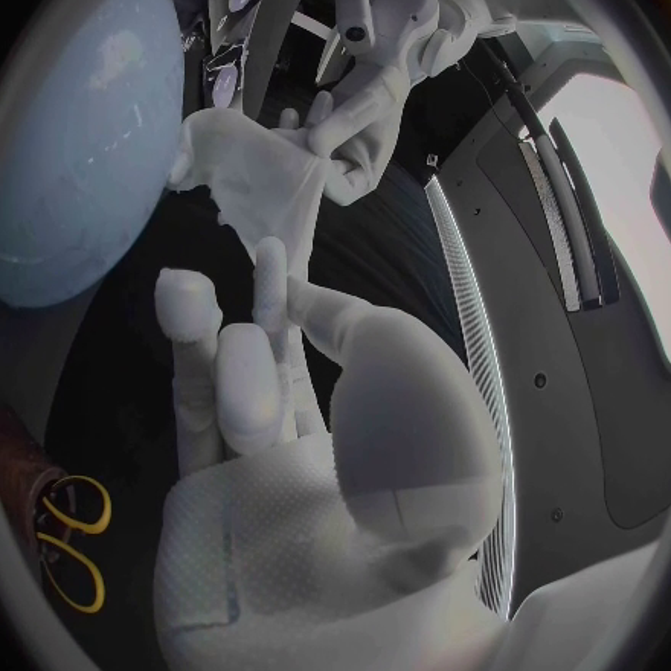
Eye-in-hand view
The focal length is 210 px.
Need the farther of the point at (x=363, y=246) and the point at (x=487, y=314) from the camera.
The point at (x=487, y=314) lies farther out.
What's the depth of the point at (x=481, y=145) in this frame? A rough figure will do.
1.6 meters or so.
depth from camera for the point at (x=424, y=264)
A rough figure will do.
Around 1.4 meters.
What distance is the point at (x=482, y=226) from the camera at? A rough figure will do.
Estimated at 1.4 meters.
How far is the point at (x=516, y=321) from me, looking through this camera? A rough figure will do.
Maybe 1.1 meters.
